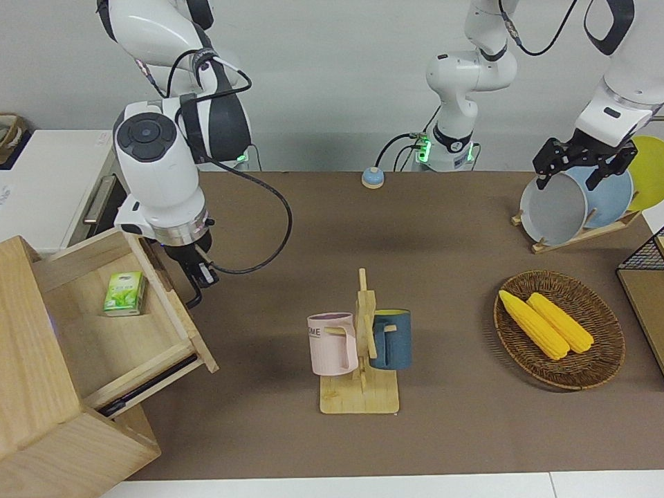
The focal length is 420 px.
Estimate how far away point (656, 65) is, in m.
0.53
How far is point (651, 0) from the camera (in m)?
0.52
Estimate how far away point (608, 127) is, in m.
0.58
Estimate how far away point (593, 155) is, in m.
0.69
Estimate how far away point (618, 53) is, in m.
0.57
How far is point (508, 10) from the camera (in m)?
1.00
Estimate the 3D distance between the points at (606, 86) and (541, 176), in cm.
18.1
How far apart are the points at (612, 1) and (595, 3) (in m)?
0.04
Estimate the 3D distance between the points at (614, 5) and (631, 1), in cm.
1.8
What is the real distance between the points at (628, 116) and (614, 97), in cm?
3.2
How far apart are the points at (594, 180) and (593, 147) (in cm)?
12.5
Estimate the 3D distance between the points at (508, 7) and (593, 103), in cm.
54.5
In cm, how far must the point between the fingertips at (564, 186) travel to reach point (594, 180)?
4.9
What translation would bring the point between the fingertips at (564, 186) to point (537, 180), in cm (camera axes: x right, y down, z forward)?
-5.4, -0.8, -1.0
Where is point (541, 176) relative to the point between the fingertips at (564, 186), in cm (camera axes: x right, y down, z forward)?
-5.6, -1.2, -3.2
